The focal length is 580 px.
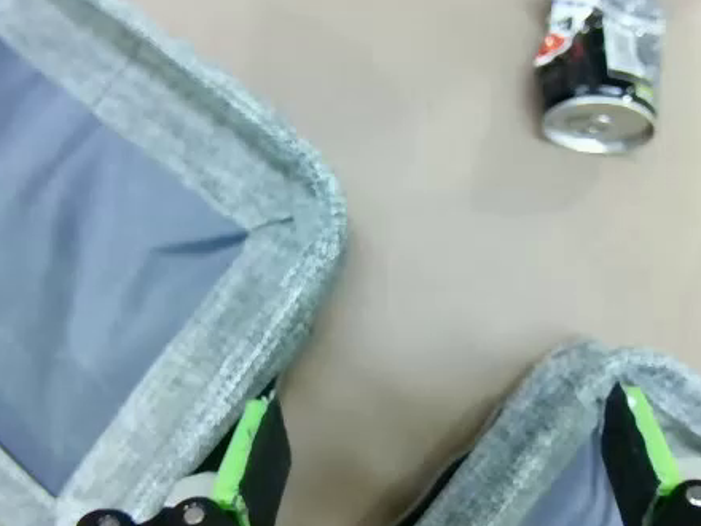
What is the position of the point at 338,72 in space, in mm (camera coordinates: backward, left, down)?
(-255, 6, -86)

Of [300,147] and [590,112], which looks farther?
[590,112]

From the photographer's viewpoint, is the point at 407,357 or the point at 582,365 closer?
the point at 582,365

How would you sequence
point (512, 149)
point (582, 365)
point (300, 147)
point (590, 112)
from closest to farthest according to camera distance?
point (300, 147)
point (582, 365)
point (590, 112)
point (512, 149)

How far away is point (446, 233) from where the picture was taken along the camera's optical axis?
249mm

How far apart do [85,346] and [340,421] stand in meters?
0.12

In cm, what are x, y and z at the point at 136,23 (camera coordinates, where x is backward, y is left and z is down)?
(-18.0, 7.5, -8.1)

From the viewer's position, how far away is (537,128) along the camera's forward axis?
0.838ft

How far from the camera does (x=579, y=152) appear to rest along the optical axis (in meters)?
0.26

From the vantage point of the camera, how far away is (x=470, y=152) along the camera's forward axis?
0.25m

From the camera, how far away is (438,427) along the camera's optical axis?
0.24m

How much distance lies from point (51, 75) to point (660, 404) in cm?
30.3

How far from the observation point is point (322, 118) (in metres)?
0.25

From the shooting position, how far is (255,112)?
176 mm

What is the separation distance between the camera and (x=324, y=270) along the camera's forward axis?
0.17 m

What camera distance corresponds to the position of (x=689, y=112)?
259 mm

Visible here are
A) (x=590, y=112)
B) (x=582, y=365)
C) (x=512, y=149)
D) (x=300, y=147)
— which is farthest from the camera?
(x=512, y=149)

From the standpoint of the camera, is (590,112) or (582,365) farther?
(590,112)

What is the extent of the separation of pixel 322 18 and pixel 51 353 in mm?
198

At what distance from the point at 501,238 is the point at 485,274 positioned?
0.71 inches

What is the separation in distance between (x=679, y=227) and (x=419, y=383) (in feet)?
0.49

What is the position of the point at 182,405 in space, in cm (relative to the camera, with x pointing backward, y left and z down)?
(-22.6, 6.9, 5.8)

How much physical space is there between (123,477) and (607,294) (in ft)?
0.75
